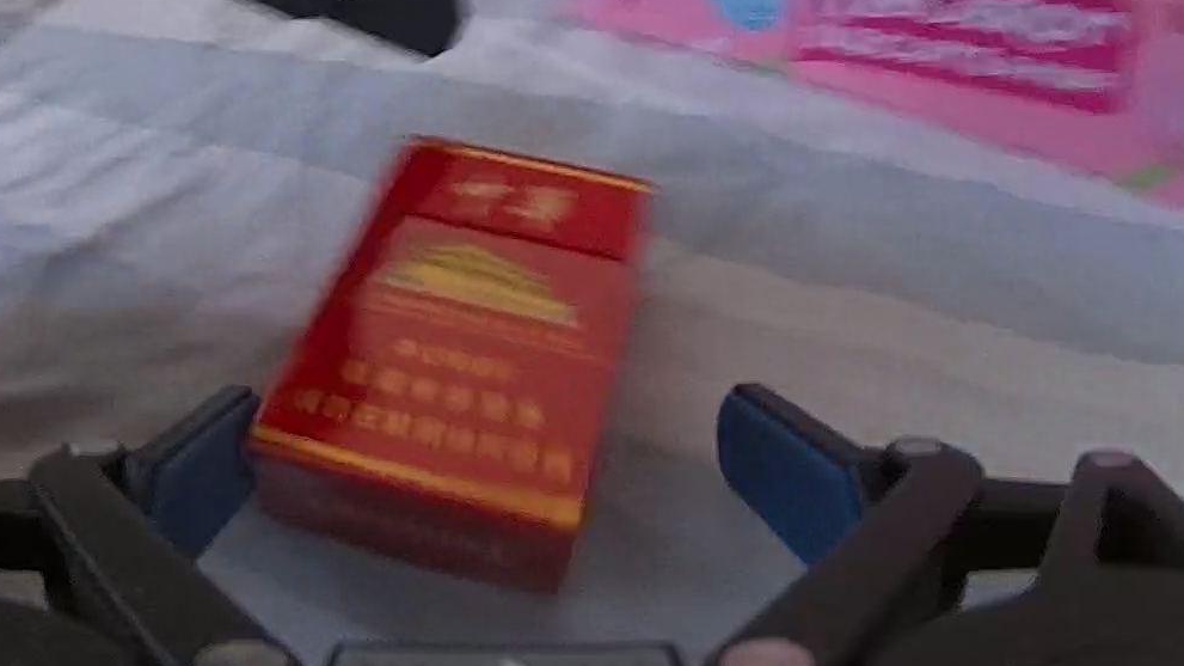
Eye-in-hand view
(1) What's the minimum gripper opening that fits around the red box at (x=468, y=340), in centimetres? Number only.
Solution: 4.8
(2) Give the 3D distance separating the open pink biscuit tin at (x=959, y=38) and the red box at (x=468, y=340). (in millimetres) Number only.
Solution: 192
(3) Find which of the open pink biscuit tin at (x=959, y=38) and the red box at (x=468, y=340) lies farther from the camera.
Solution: open pink biscuit tin
